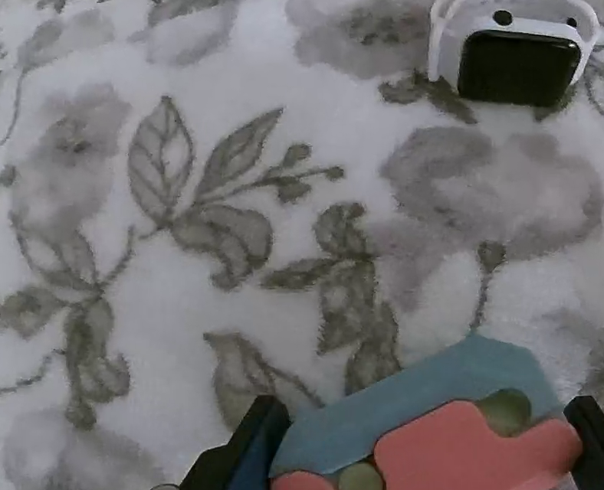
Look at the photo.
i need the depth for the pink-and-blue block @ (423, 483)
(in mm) Around 86mm.
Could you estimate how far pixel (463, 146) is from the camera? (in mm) Depth: 137mm.
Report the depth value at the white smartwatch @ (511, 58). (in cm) About 12cm.
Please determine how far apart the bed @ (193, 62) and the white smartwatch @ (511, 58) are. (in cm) About 11cm.
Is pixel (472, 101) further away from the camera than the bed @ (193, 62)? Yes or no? no
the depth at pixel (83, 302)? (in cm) 14cm from the camera.
